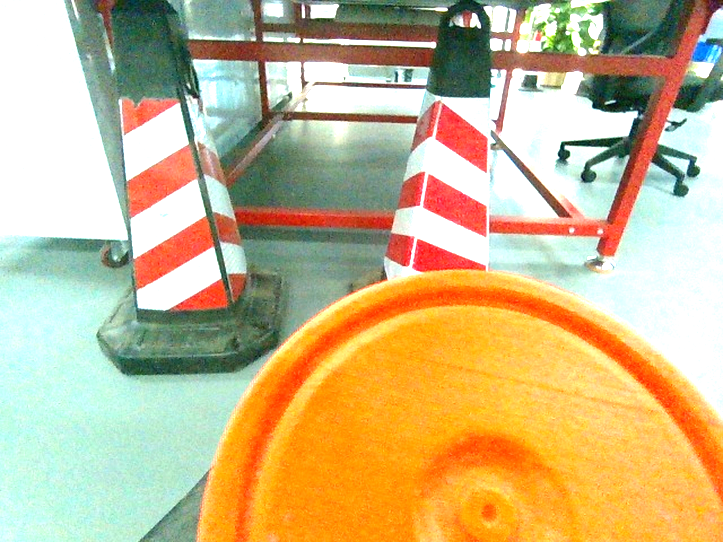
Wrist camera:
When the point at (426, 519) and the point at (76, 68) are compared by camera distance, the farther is the point at (76, 68).
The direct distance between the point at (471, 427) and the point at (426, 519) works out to 1.6 cm.
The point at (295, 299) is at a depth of 116.1 cm.
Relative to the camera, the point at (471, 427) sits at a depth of 7.2 cm.
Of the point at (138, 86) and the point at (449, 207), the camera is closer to the point at (138, 86).
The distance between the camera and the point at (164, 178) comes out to 81.0 cm.
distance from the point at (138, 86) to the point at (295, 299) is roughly 58.9 cm
